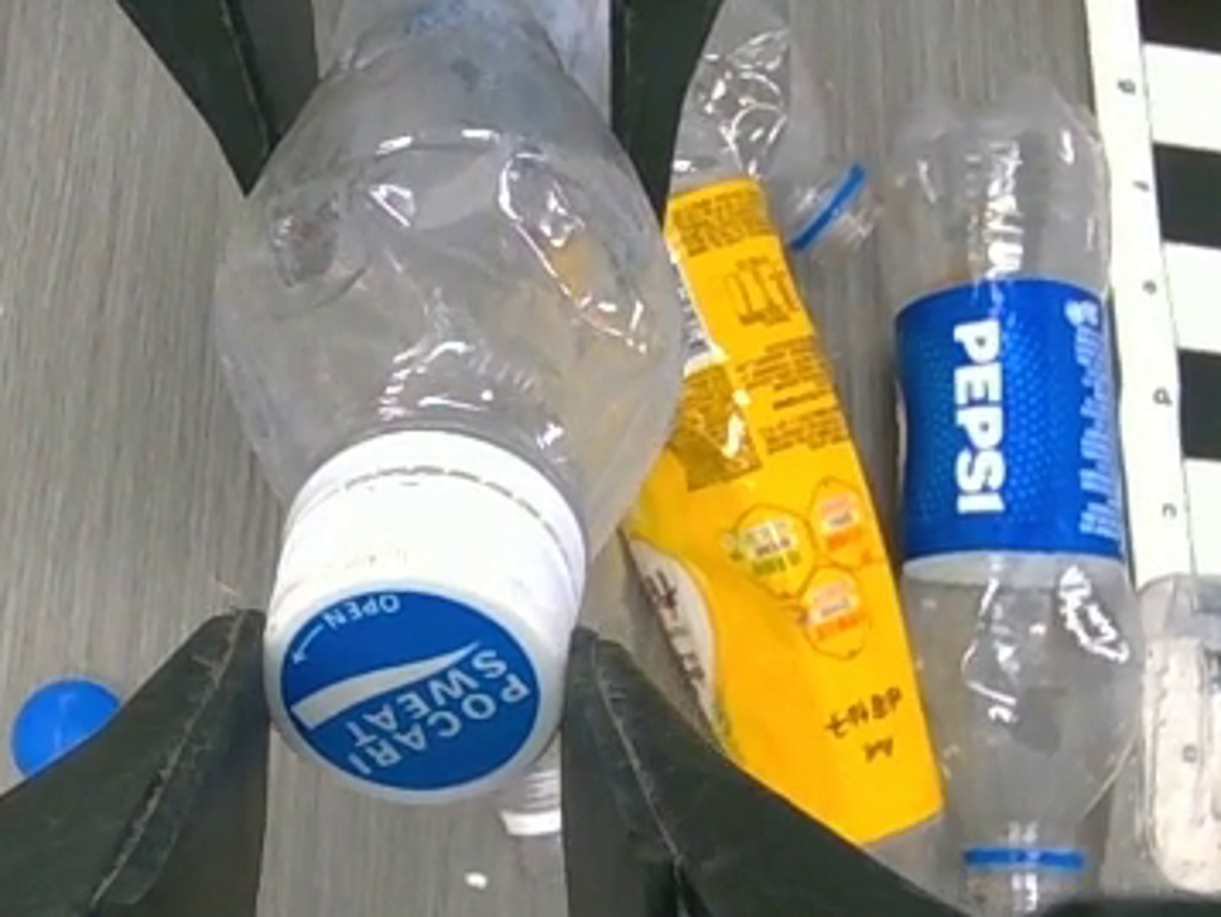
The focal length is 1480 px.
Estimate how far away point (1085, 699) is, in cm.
38.7
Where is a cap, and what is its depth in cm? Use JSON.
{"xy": [425, 638], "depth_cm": 13.6}
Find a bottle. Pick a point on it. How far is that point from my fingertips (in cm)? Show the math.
Where the fingertips would meet: pixel (411, 664), depth ≈ 14.9 cm
Bottle: pixel (449, 275), depth ≈ 17.0 cm
Ahead = object depth − fingertip depth = 17.0 − 14.9 = 2.1 cm
Right of the fingertips ≈ 0.4 cm
Down from the fingertips ≈ -4.2 cm
Distance = √(ahead² + right² + down²) = √(2.1² + 0.4² + (-4.2)²) = 4.7 cm
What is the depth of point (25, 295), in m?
0.410
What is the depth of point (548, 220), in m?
0.176
